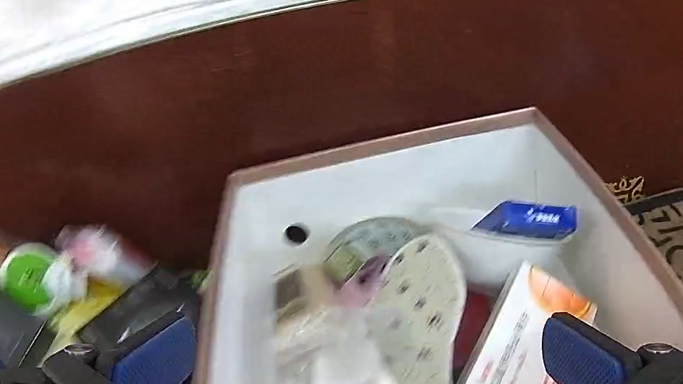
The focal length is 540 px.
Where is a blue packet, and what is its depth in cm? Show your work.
Pixel: (526, 219)
Edge pixels: (485, 216), (577, 224)
Apparent size = sqrt((577 - 485)^2 + (224 - 216)^2) = 92 px
Physical size: about 6.4 cm
Distance from the camera = focal length * physical size / apparent size = 540 * 6.4 / 92 = 37.6 cm
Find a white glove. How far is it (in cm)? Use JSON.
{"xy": [342, 381], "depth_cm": 31.5}
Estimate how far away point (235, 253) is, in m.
0.380
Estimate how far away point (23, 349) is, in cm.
31.8
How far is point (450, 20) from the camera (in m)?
0.405
